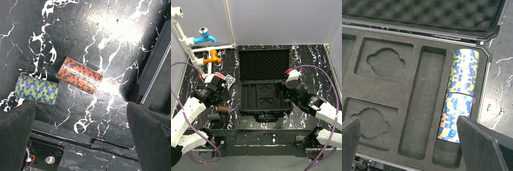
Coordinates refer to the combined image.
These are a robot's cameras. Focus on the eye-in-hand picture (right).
Q1. Quick one: is the yellow roll at (x=463, y=71) under 60 mm wide?
A1. Yes

Q2. Which is further off, the open case at (x=345, y=85) or the yellow roll at (x=463, y=71)?
A2. The open case

Q3. Need to know how long the yellow roll at (x=463, y=71) is before moving on. I need it in millimetres.
A3. Approximately 65 mm

